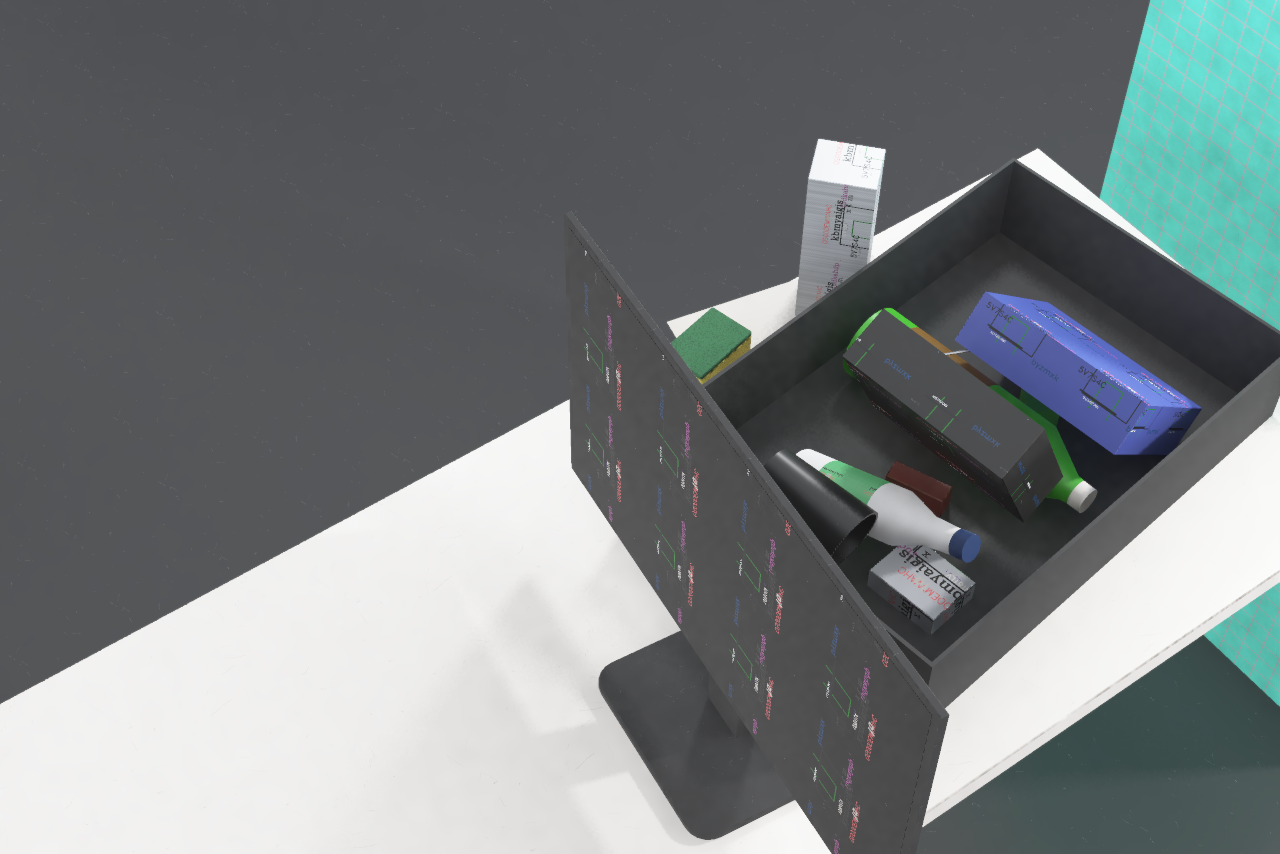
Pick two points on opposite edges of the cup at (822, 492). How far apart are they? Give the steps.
Actual size ≈ 11.9 cm
Opposite edges: (792, 452), (860, 543)
Apparent size = √((860 - 792)² + (543 - 452)²) = 114 px
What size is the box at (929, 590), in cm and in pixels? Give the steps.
Actual size ≈ 9.3 cm
Opposite edges: (886, 556), (955, 611)
Apparent size = √((955 - 886)² + (611 - 556)²) = 88 px
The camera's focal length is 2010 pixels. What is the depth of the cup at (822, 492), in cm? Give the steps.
Distance from the camera = focal length × actual size / apparent size = 2010 × 11.9 / 114 = 209.8 cm
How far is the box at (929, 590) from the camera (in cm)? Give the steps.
Distance from the camera = focal length × actual size / apparent size = 2010 × 9.3 / 88 = 212.4 cm
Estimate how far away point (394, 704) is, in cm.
201.1
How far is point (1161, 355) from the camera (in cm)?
231.1
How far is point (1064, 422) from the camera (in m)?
2.247
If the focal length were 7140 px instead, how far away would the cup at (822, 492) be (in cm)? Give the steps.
Distance from the camera = focal length × actual size / apparent size = 7140 × 11.9 / 114 = 745.3 cm
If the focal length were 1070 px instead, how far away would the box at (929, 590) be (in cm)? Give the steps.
Distance from the camera = focal length × actual size / apparent size = 1070 × 9.3 / 88 = 113.1 cm
